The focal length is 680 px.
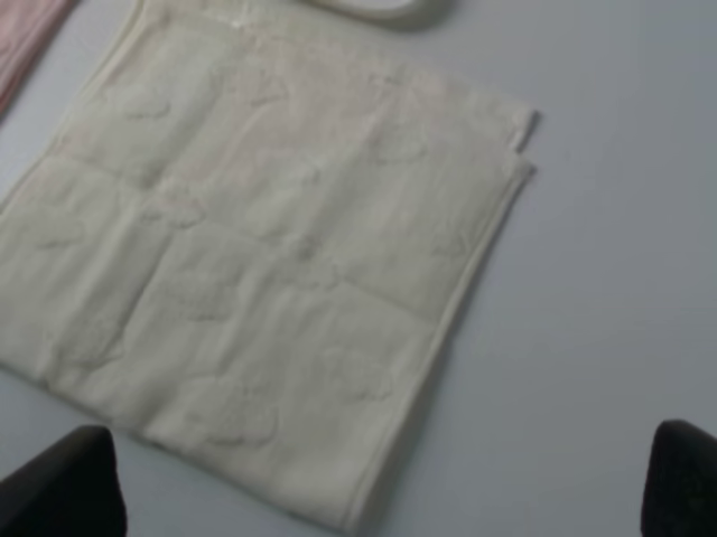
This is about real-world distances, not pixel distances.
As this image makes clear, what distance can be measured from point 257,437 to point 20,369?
0.416 ft

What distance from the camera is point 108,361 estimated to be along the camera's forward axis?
0.347 m

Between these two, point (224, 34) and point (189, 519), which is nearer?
point (189, 519)

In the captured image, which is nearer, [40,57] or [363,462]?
[363,462]

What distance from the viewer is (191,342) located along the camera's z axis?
0.349 metres

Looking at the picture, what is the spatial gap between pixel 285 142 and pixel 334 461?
176 mm

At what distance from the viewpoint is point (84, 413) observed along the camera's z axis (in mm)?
341

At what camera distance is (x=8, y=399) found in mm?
344

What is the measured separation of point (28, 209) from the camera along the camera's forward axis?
1.236ft

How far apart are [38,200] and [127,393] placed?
0.400ft

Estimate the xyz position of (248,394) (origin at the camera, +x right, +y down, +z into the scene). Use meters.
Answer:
(-0.056, 0.061, 0.339)

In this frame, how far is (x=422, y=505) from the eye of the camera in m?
0.325

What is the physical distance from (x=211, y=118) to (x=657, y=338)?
0.268 metres

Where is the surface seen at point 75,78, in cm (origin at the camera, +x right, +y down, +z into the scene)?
(-16.7, -11.2, 40.2)

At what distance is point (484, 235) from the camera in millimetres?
366

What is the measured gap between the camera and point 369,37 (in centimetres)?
40.6

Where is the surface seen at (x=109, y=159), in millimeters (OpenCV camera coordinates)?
(-141, -62, 384)

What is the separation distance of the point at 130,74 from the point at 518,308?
0.849 feet

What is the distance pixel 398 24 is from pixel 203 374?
9.13 inches

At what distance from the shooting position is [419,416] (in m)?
0.338
